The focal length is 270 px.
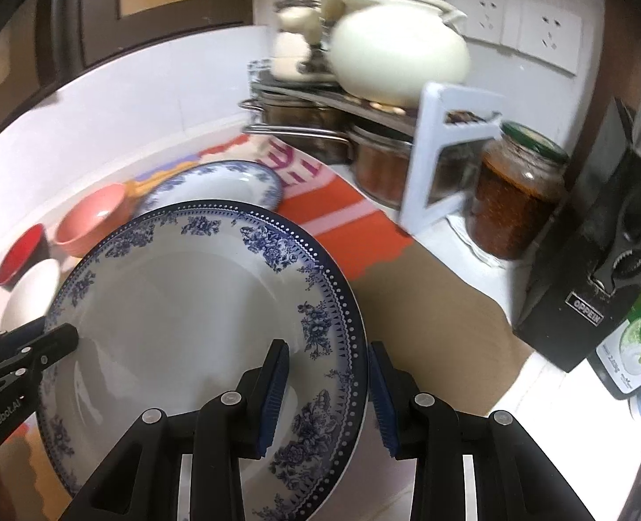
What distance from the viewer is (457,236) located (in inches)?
11.79

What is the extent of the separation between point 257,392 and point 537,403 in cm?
23.3

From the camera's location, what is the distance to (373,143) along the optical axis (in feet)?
0.924

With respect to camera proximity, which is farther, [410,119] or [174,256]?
[410,119]

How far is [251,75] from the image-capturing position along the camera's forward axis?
0.409 m

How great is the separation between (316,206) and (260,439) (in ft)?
0.963

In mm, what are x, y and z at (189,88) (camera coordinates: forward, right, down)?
(384, -239, -316)

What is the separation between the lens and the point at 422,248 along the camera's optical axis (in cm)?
28.3

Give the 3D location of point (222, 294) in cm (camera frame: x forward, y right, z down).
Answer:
(14.7, -5.5, 1.9)

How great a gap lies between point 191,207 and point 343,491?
21.7 centimetres

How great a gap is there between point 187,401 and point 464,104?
0.304 metres

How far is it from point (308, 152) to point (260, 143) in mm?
110

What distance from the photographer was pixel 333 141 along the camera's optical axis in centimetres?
34.7

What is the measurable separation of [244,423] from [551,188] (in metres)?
0.298

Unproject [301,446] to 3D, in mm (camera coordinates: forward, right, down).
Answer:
(92, -8, 75)

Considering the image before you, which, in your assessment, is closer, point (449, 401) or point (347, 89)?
point (449, 401)

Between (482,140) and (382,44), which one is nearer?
(382,44)

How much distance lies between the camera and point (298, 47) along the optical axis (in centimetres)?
30.3

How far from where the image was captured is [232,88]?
17.01 inches

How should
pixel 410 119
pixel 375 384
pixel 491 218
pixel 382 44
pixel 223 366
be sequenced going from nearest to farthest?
pixel 375 384, pixel 223 366, pixel 382 44, pixel 410 119, pixel 491 218

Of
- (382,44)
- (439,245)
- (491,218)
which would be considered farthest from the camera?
(439,245)

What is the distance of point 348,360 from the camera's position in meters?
0.111

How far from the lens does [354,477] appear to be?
132 millimetres
